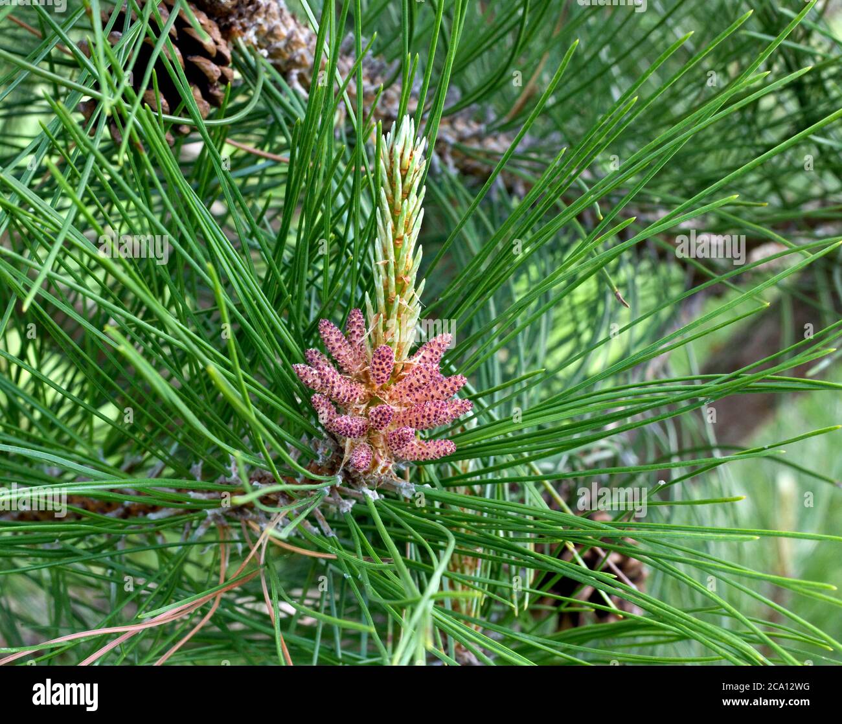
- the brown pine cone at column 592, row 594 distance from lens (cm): 48.4
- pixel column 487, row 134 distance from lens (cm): 51.4
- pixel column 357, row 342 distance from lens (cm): 34.8
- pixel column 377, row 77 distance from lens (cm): 47.4
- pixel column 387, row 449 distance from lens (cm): 35.4
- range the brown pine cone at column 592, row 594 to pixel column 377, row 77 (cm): 24.2
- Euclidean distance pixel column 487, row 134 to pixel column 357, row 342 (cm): 20.0
